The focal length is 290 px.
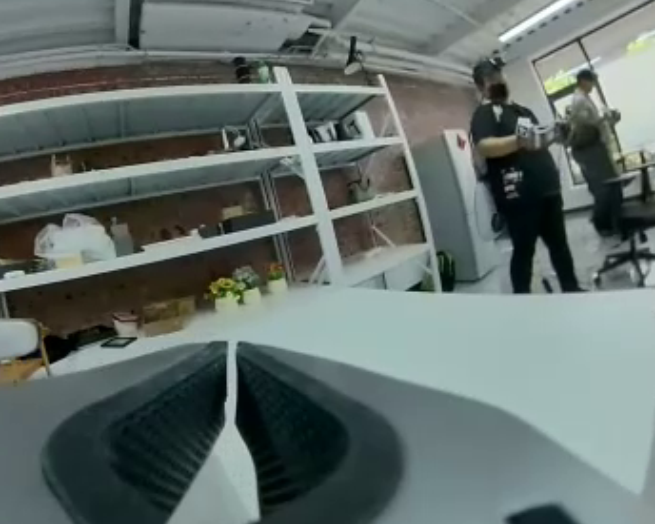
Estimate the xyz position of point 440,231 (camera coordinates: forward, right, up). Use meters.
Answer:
(3.085, 1.182, 0.288)

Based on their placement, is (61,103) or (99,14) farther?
(99,14)

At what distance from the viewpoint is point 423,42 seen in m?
3.276

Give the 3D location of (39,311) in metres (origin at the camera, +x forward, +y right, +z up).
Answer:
(1.217, -1.718, -0.412)

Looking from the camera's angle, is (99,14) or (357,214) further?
(357,214)

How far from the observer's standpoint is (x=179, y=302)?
59.23 inches

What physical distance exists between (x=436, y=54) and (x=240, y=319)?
4048 millimetres

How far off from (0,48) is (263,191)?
246.5cm

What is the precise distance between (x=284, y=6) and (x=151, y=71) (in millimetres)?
1177

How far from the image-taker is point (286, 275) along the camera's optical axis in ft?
7.249

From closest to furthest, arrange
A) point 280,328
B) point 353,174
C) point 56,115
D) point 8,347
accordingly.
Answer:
point 8,347 < point 280,328 < point 56,115 < point 353,174

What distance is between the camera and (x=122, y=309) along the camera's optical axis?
1.546 metres

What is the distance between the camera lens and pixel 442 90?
12.940 ft

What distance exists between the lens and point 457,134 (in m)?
2.853

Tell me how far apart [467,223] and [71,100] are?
3257 mm

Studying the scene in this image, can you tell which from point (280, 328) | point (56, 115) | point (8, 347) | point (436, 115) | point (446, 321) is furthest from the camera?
point (436, 115)

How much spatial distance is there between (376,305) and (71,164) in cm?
151.3

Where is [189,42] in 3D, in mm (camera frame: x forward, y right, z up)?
(1584, -939, 1644)

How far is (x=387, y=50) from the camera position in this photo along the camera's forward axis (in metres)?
2.571

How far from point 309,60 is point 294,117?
1.324m

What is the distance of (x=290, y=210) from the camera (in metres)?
2.298

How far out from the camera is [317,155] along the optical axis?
1.849 metres

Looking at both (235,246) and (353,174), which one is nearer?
(235,246)
